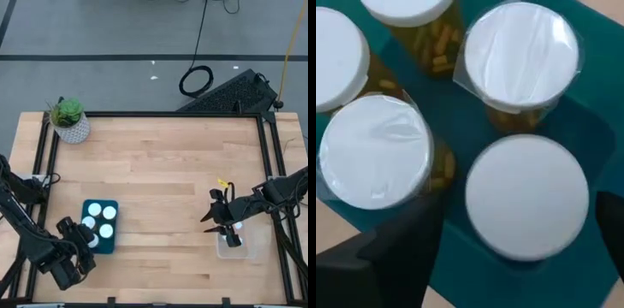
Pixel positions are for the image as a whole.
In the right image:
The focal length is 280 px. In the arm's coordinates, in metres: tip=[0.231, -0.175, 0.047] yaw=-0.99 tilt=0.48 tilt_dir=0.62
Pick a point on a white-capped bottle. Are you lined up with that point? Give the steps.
White-capped bottle: at (526, 196)
Going straight down, the gripper lands at: (521, 205)
Offset right in the image ≈ 0.000 m
Offset up in the image ≈ 0.004 m
Image right, in the arm's axes = (cos(yaw), sin(yaw)) = (cos(-0.99), sin(-0.99)) = (0.549, -0.836)
Image up, in the arm's axes = (-sin(yaw), cos(yaw)) = (0.836, 0.549)
Move = offset right × image right + offset up × image up = 0.000 × (0.549, -0.836) + 0.004 × (0.836, 0.549) = (0.003, 0.002) m
Goal = tip + move = (0.231, -0.175) + (0.003, 0.002) = (0.234, -0.173) m
Length of the move = √(0.003² + 0.002²) = 0.004 m
Lined up (within 0.02 m)? 0.004 < 0.02, so yes
